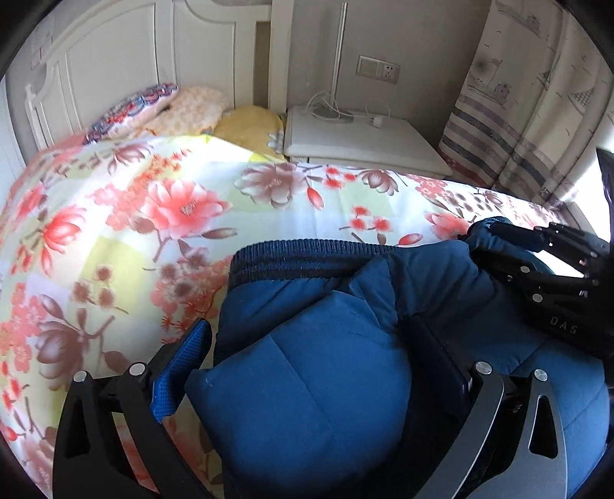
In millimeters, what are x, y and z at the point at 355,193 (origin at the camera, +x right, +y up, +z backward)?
(51, 67, -249)

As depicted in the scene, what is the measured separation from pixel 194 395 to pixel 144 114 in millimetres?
725

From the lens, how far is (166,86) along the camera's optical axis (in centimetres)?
52.6

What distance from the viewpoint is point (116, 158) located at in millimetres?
184

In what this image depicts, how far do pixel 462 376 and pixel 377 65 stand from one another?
1.001m

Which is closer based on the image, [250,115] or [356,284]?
[356,284]

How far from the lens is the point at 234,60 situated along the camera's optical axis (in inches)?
23.94

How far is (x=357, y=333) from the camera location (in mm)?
95

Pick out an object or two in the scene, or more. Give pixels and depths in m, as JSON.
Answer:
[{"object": "floral bedspread", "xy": [154, 215], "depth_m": 0.182}, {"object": "dark blue padded jacket", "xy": [307, 376], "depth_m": 0.079}]

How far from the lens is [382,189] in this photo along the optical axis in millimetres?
260

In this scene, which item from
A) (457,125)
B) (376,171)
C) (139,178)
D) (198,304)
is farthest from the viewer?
(457,125)

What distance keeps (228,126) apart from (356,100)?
51.3 cm

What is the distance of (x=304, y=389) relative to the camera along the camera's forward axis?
7.5cm

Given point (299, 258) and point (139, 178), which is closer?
point (299, 258)

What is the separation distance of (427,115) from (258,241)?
1.043 metres

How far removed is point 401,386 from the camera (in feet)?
0.269

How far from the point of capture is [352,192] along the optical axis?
25.0 cm

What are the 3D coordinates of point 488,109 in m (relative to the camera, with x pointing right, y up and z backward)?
(0.594, 0.479, -0.500)
